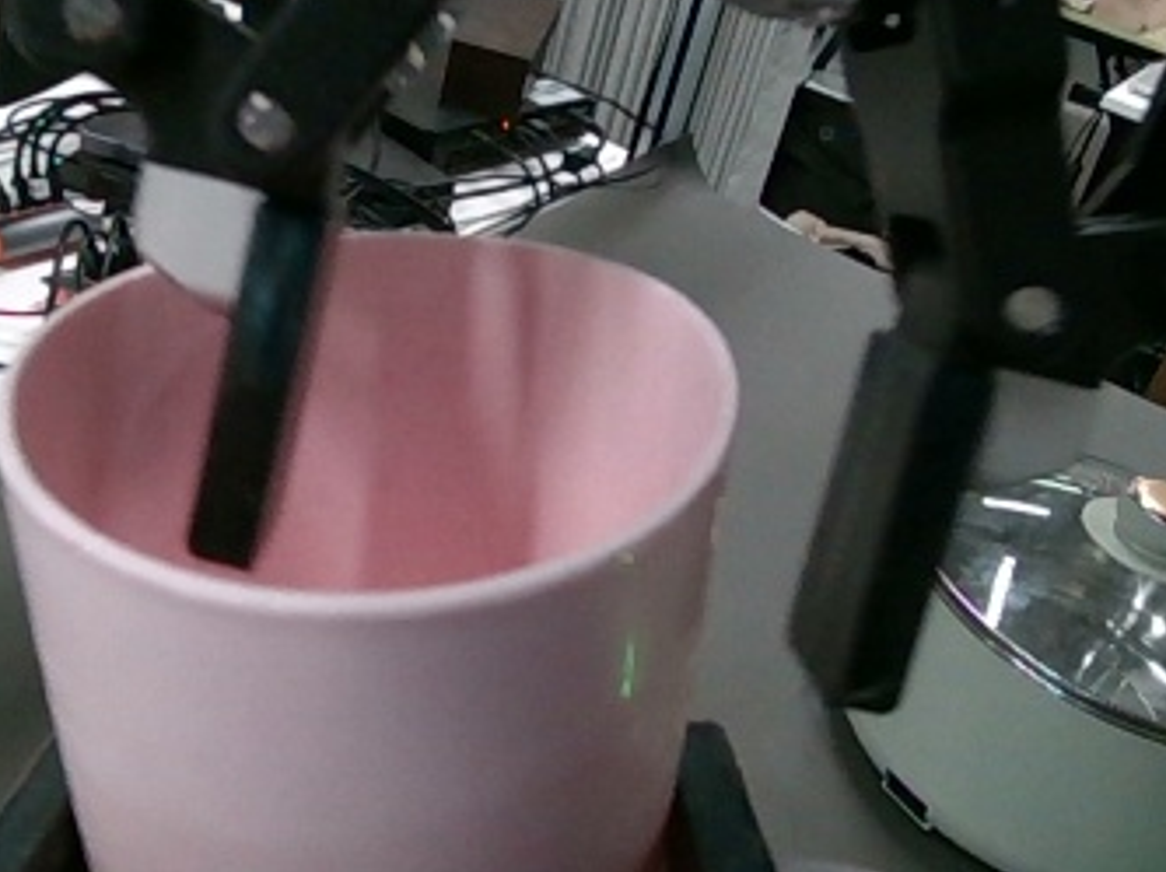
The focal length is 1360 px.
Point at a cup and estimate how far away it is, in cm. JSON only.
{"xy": [369, 758], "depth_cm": 10.1}
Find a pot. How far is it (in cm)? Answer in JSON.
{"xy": [1122, 702], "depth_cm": 63.6}
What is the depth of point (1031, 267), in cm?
13.6
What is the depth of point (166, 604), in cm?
9.7
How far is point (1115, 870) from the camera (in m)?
0.675
